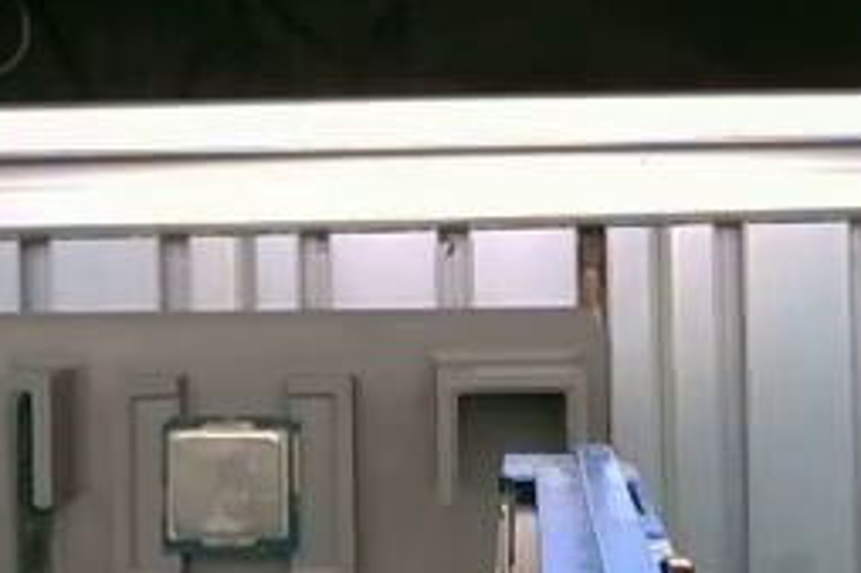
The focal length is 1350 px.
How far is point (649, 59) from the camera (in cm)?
122.4
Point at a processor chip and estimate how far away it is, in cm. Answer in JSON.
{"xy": [228, 469], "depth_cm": 36.2}
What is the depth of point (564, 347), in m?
0.38
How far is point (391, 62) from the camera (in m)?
1.21
